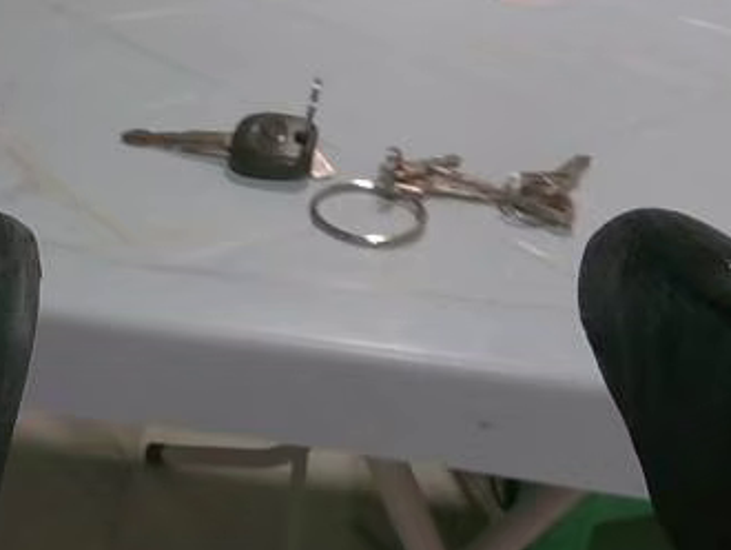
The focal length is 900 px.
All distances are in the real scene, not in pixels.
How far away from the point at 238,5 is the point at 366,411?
32.5 centimetres

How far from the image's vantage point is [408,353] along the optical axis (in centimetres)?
26.4

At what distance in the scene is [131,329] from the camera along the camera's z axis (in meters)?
0.26

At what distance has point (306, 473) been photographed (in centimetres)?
114.9

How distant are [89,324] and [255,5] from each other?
31.5 centimetres

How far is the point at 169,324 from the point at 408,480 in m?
0.30

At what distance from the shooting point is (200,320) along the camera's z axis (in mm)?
261

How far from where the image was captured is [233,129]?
1.213 feet

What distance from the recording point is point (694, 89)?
48.1 centimetres

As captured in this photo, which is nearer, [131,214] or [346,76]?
[131,214]

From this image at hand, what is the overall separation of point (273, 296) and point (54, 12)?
0.916ft

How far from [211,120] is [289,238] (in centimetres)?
9.6

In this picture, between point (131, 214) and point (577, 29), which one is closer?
point (131, 214)

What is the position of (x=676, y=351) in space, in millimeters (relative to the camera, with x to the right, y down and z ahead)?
(29, 7, 89)

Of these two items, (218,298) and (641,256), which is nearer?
(641,256)

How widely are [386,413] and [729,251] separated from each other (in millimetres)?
185

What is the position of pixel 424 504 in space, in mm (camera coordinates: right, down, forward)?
(33, 135, 559)

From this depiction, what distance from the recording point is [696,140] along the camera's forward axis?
0.42m

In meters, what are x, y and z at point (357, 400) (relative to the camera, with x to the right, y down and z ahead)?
(-0.003, 0.035, 0.265)

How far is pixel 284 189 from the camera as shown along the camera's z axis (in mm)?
333

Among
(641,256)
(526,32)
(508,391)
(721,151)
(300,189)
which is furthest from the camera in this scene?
(526,32)

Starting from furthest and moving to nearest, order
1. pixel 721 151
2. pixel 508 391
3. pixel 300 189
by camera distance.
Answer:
pixel 721 151, pixel 300 189, pixel 508 391

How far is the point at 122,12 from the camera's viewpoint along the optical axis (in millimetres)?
479
